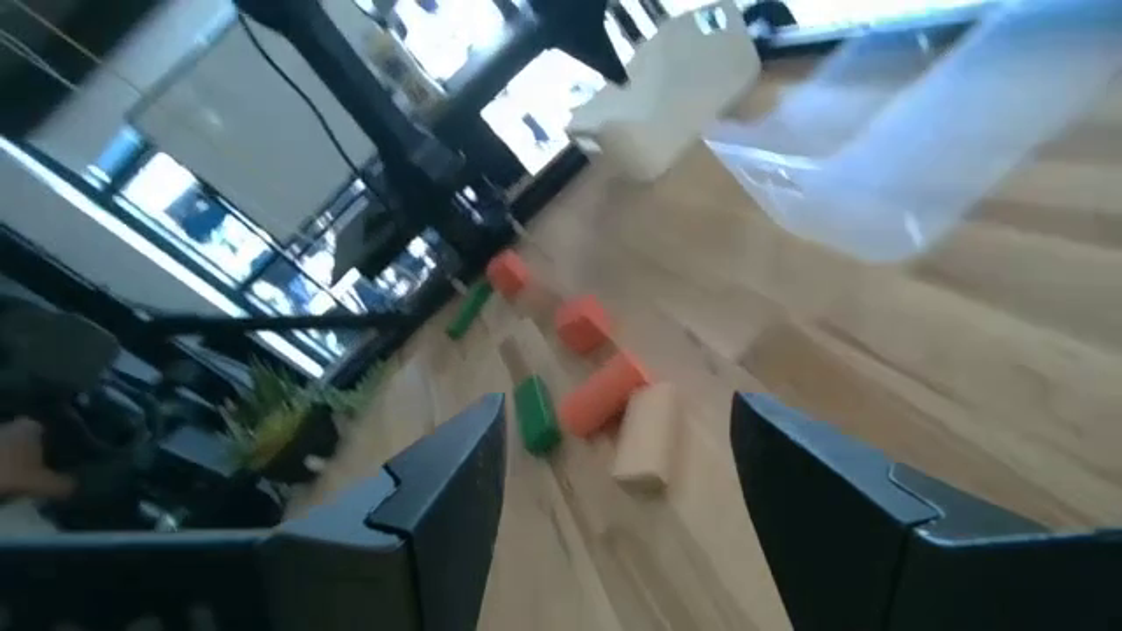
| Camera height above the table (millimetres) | 235 |
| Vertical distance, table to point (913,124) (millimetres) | 69 |
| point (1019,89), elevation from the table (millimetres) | 34 |
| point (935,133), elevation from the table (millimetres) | 56 |
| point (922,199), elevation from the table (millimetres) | 29 |
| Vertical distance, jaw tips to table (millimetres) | 166 |
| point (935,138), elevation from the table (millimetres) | 54 |
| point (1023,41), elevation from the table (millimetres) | 52 |
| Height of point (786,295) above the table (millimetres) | 0 |
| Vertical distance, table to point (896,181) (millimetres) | 50 |
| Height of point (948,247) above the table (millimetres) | 0 |
